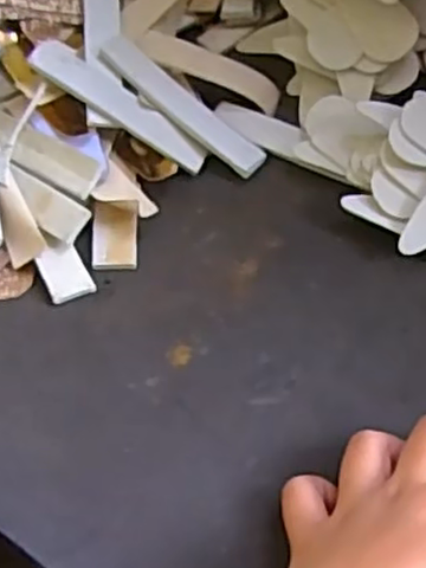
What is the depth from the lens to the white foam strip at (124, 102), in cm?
43.1
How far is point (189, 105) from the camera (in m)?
0.428
